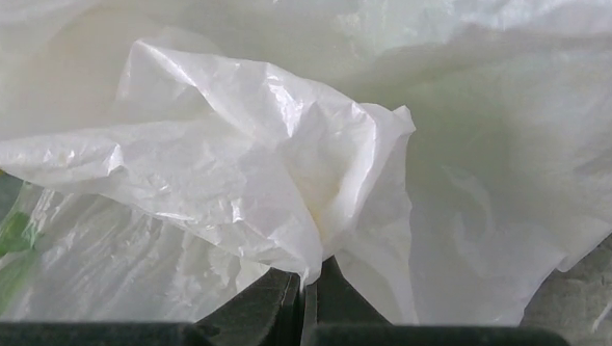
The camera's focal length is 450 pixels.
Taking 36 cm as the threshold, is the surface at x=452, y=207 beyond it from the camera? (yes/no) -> no
